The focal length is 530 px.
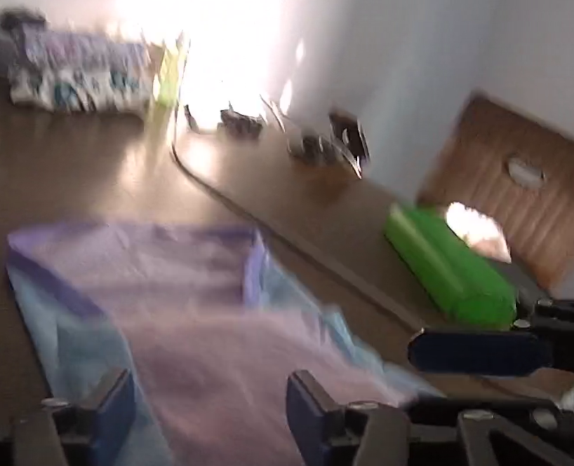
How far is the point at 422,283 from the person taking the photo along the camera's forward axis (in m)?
0.428

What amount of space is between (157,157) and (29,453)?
0.457m

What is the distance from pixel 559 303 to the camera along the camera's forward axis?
219 mm

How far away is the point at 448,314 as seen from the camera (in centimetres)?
38.6

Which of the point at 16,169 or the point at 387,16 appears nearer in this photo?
the point at 16,169

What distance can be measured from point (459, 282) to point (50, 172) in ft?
1.103

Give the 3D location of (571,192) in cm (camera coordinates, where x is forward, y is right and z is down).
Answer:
(89.1, 54.6, -8.1)

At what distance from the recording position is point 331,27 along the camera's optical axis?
1.046 m

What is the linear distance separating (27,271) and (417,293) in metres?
0.289

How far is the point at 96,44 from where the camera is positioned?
0.560 meters

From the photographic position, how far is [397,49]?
1.177 meters

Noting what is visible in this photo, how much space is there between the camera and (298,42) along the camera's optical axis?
1019 millimetres

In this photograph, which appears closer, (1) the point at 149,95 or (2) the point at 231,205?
(2) the point at 231,205

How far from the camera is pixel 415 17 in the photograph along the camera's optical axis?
1.160 m

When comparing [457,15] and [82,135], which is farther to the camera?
[457,15]

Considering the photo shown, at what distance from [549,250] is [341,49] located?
59.7cm

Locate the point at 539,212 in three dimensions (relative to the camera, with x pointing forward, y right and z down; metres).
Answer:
(0.941, 0.496, -0.044)

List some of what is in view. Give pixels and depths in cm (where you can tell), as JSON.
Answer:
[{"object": "green box", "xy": [450, 270], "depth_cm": 41.0}, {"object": "cable", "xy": [234, 200]}, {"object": "wooden panel", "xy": [521, 187], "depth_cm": 97.8}]
